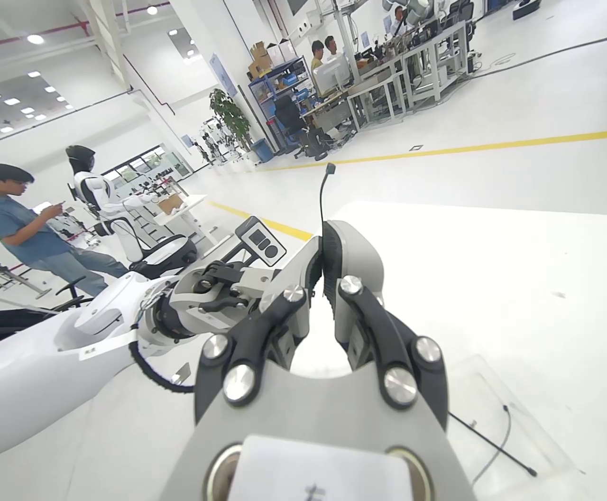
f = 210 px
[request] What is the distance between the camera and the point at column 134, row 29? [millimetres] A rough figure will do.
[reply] 4921 mm
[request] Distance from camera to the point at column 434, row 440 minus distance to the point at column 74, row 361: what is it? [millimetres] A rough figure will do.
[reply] -145 mm
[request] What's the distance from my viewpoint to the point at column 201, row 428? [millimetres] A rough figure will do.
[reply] 48 mm
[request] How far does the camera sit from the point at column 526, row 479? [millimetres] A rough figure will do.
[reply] 187 mm
